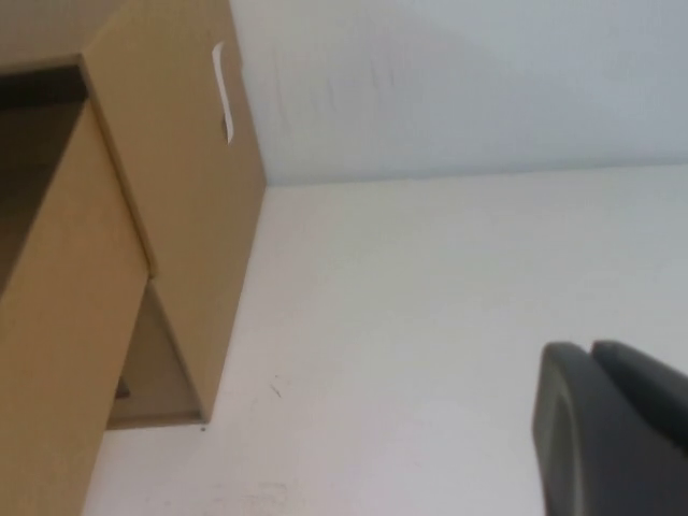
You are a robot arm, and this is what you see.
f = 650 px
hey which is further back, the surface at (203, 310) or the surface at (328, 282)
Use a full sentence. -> Between the surface at (203, 310) and the surface at (328, 282), the one lying at greater depth is the surface at (328, 282).
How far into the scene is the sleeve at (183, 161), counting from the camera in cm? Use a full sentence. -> The estimated depth of the sleeve at (183, 161) from the camera is 48.0 centimeters.
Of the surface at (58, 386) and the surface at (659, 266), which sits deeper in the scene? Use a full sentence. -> Between the surface at (58, 386) and the surface at (659, 266), the object deeper in the scene is the surface at (659, 266).
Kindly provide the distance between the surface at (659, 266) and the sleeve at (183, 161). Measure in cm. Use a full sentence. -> The surface at (659, 266) and the sleeve at (183, 161) sit about 41.4 centimeters from each other.
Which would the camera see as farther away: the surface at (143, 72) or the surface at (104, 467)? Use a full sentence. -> Of the surface at (143, 72) and the surface at (104, 467), the one with the larger depth is the surface at (104, 467).
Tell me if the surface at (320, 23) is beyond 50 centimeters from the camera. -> yes
